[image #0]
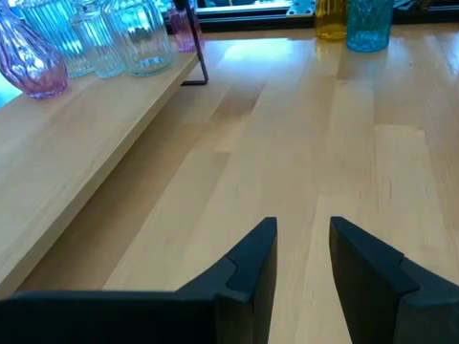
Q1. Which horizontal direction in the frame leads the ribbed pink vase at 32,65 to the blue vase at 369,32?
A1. Right

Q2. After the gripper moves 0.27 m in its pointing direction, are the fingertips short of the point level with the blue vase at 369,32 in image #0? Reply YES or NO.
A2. YES

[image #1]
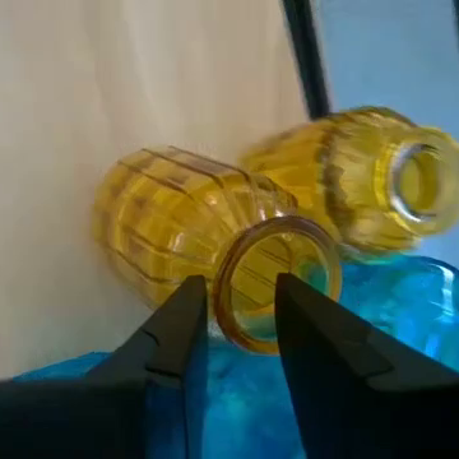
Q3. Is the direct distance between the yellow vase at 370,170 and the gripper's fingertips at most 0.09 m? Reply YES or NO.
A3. YES

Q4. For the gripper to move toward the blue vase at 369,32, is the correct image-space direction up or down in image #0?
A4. Up

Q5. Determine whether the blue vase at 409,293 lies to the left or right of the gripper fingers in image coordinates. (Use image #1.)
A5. Right

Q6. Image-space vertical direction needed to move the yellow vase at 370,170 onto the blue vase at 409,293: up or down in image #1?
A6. Down

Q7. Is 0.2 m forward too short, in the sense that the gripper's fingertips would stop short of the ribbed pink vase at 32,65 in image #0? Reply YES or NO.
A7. YES

